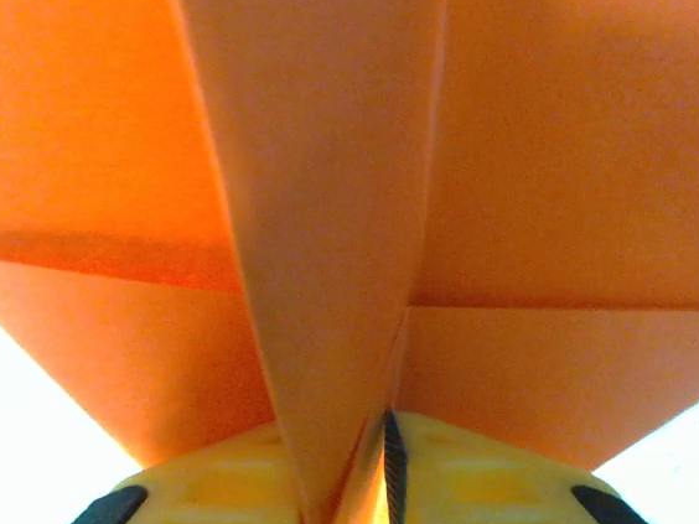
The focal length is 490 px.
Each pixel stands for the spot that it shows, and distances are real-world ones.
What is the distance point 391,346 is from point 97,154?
59 millimetres

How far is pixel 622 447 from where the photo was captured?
99mm

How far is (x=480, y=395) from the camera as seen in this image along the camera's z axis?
9.4cm

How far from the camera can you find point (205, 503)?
6.2 centimetres

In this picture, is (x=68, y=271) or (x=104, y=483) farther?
(x=104, y=483)

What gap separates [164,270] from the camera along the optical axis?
0.280 ft

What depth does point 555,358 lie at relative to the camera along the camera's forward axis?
0.09m

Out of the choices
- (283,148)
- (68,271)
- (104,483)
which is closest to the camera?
(283,148)

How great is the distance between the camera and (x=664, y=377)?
9.2cm

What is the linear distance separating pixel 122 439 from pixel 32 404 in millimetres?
21

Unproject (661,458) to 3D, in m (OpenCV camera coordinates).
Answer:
(0.065, 0.041, 0.100)

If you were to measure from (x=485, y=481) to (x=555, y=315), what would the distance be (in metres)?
0.03

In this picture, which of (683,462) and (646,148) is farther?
(683,462)

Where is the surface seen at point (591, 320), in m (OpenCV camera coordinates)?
(0.044, 0.011, 0.088)

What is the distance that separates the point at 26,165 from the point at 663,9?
4.04 inches

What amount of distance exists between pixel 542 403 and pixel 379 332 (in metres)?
0.04

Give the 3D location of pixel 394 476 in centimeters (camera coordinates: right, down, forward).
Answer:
(0.7, 3.2, 7.2)

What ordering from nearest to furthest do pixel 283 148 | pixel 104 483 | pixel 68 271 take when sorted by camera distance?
pixel 283 148
pixel 68 271
pixel 104 483

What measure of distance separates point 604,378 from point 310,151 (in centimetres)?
7.0

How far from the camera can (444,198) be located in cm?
8.1

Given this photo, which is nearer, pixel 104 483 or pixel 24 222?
pixel 24 222

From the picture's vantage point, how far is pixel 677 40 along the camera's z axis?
0.07 meters

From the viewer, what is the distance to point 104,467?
0.11 m
